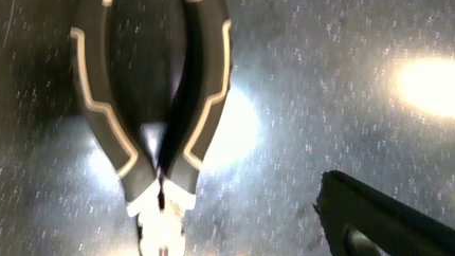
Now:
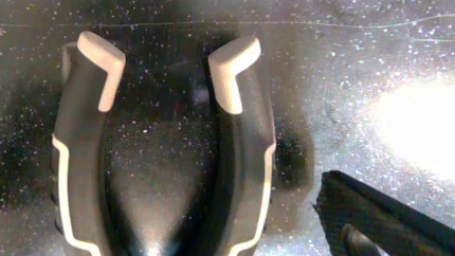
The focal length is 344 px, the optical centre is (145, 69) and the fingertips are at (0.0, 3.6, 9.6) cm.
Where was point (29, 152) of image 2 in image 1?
[51, 55]
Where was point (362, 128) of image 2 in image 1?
[296, 17]
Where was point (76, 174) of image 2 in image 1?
[91, 52]
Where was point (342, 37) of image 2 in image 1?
out of view
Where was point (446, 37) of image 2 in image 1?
out of view
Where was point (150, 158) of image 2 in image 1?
[142, 51]
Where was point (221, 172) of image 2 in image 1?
[195, 54]
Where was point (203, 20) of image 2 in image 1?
out of view
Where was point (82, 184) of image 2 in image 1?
[95, 61]
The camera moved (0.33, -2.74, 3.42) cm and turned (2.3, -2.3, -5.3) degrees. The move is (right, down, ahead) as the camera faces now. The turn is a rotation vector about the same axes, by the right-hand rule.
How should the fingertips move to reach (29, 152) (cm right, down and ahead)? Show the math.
Match in image 1: (51, 55)
Lens distortion: small
With the camera's turn undone = (51, 55) rotated by (-2.3, 2.3, 5.3) degrees = (67, 61)
Shift in y = 61 - 152 = -91 px
Pixels from centre = 61 - 69 = -8 px
Depth = (focal length * move down - pixels from centre * move ahead) / shift = (344 * (-2.74) - (-8) * 3.42) / (-91) = (-942.56 - (-27.36)) / (-91) = -915.2 / (-91) = 10.1 cm
Right of the camera = (x - centre x) * depth / focal length = (29 - 145) * 10.1 / 344 = -3.4 cm
Down from the camera = (y - centre y) * depth / focal length = (152 - 69) * 10.1 / 344 = 2.4 cm
From the fingertips = (right, down, depth) - fingertips = (-3.4, 2.4, 10.1) - (0.0, 3.6, 9.6) = (-3.4, -1.2, 0.5) cm
Would the fingertips close on that exact spot? maybe
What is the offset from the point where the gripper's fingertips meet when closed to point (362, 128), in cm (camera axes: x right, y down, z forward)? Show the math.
Match in image 1: (296, 17)
Lens distortion: small
With the camera's turn undone = (296, 17) rotated by (-2.3, 2.3, 5.3) degrees = (316, 45)
Shift in y = 45 - 128 = -83 px
Pixels from centre = 45 - 69 = -24 px
Depth = (focal length * move down - pixels from centre * move ahead) / shift = (344 * (-2.74) - (-24) * 3.42) / (-83) = (-942.56 - (-82.08)) / (-83) = -860.48 / (-83) = 10.4 cm
Right of the camera = (x - centre x) * depth / focal length = (362 - 145) * 10.4 / 344 = 6.6 cm
Down from the camera = (y - centre y) * depth / focal length = (128 - 69) * 10.4 / 344 = 1.8 cm
From the fingertips = (right, down, depth) - fingertips = (6.6, 1.8, 10.4) - (0.0, 3.6, 9.6) = (6.6, -1.8, 0.8) cm
Would the fingertips close on that exact spot? no
